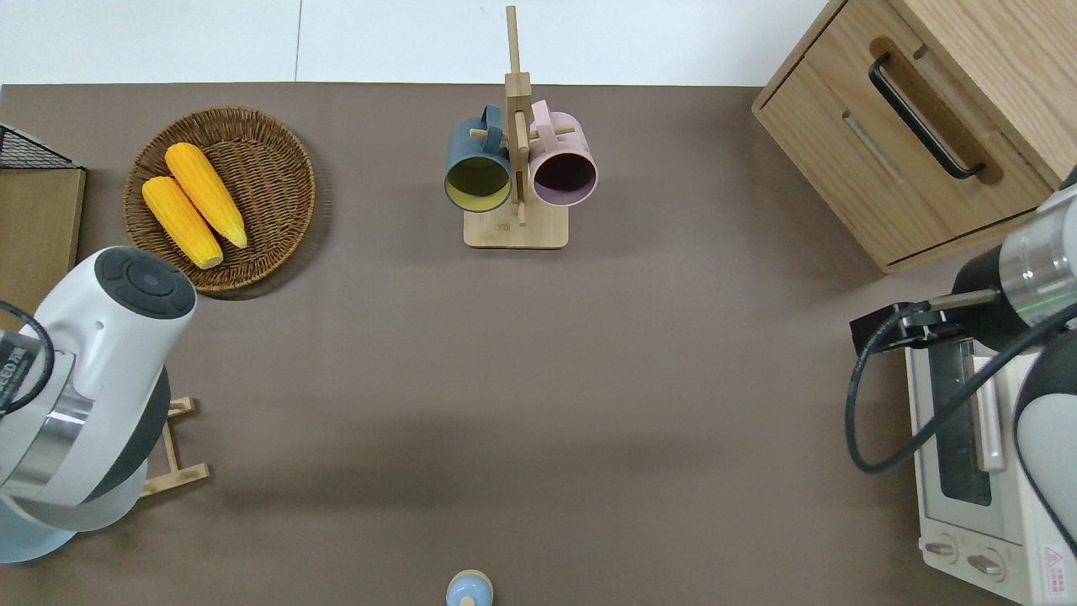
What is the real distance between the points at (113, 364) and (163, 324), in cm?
4.0
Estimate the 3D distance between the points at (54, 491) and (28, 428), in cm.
4.9
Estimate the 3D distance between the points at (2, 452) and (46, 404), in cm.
3.3
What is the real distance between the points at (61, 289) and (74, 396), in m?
0.085
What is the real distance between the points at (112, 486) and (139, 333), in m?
0.106
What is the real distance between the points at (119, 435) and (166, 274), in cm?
12.0
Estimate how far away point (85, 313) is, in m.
0.397
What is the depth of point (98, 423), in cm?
38.0
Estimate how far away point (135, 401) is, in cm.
40.2
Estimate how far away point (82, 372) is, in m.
0.382
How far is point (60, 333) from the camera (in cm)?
41.0
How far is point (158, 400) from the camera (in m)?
0.427
